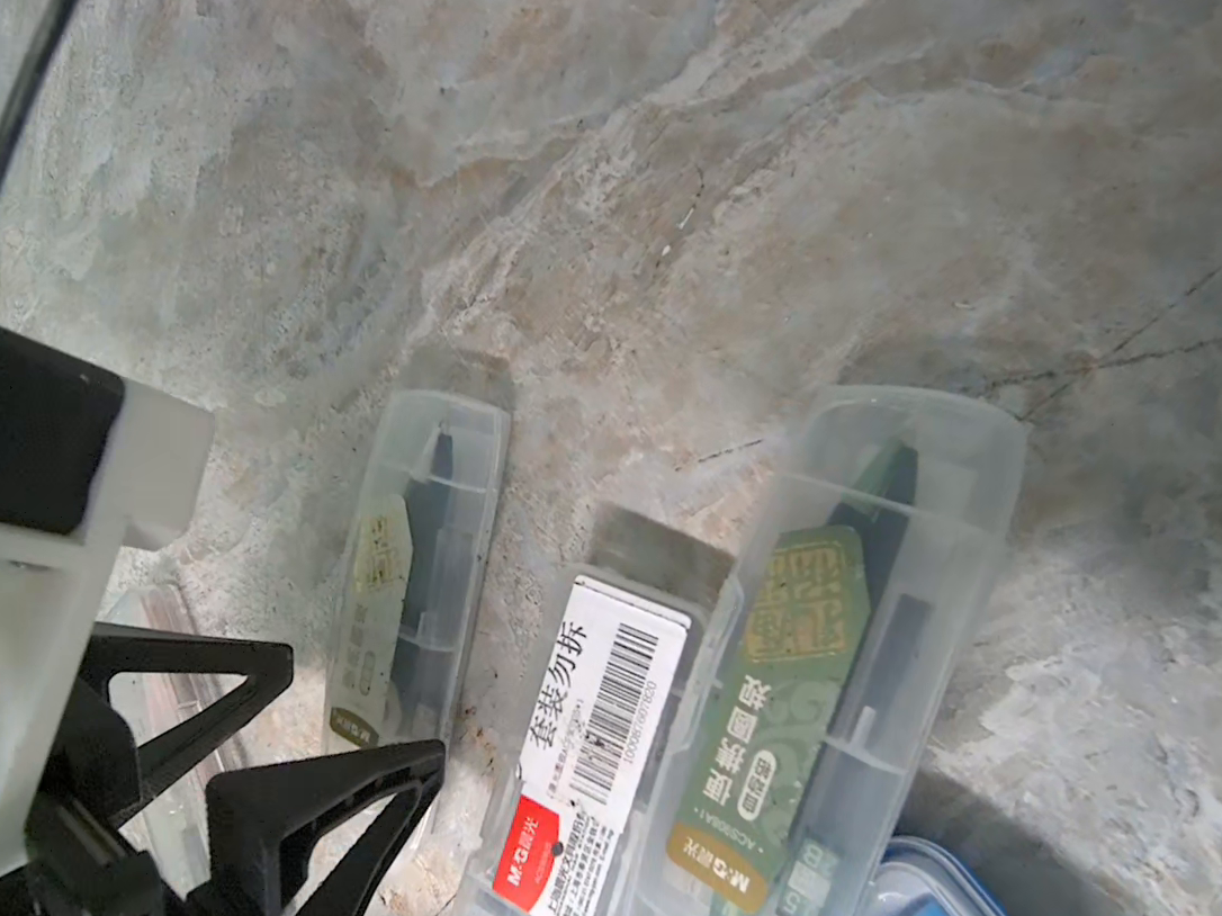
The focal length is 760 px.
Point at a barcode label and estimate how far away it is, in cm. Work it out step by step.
Pixel: (618, 639)
Edges: (534, 915), (633, 596)
Size in pixels = sqrt((633 - 534)**2 + (915 - 596)**2) = 334 px
Actual size ~ 7.7 cm
Depth = focal length * actual size / size in pixels = 760 * 7.7 / 334 = 17.5 cm
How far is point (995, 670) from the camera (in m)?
0.157
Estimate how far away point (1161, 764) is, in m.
0.141
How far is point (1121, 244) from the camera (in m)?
0.144
